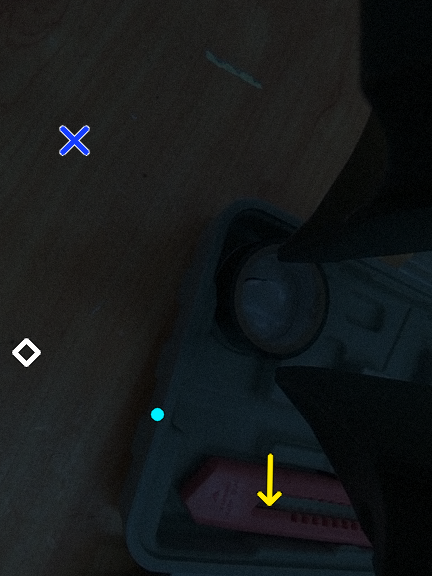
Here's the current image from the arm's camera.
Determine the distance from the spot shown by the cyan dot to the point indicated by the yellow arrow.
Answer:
Around 6.1cm, point to point.
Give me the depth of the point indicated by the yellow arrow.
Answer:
Approximately 15.7cm.
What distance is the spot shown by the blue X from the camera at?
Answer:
Its depth is about 14.5cm.
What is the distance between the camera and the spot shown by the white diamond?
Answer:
It's roughly 13.7cm from the lens.
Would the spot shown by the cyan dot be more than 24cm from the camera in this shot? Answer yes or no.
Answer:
no
